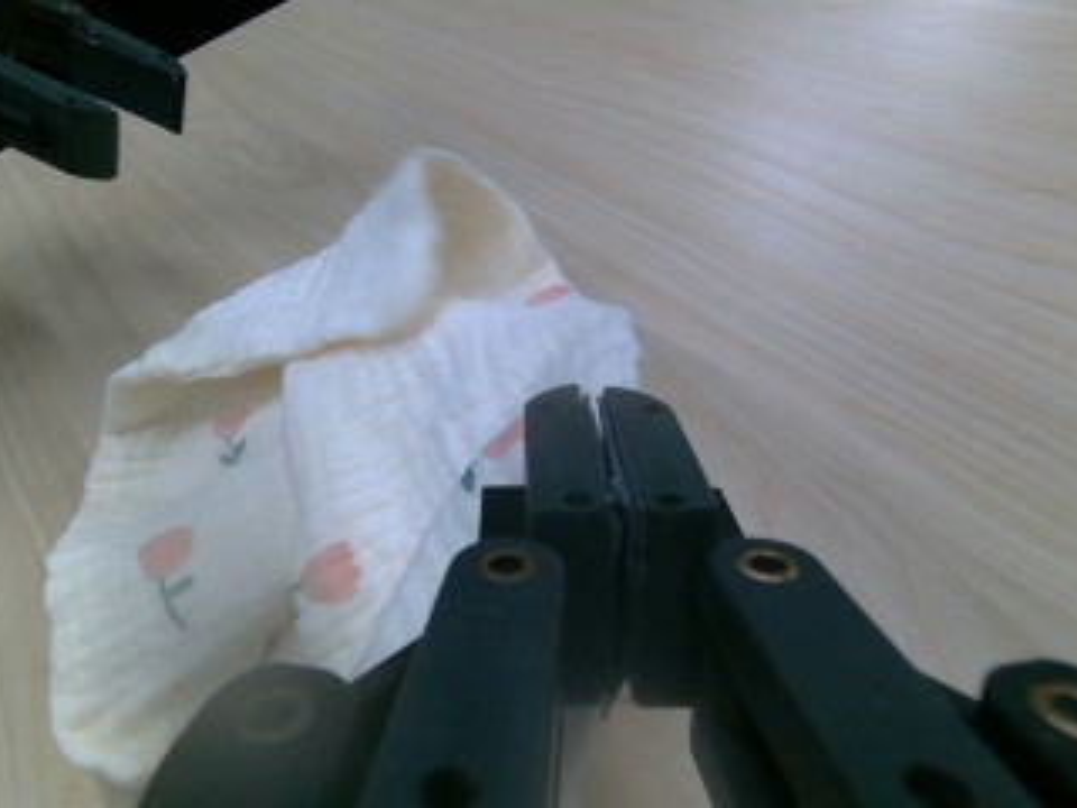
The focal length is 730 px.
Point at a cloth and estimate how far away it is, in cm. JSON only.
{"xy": [311, 425], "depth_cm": 20.1}
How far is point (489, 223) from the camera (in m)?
0.219
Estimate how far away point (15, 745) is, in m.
0.192
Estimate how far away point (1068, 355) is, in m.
0.201
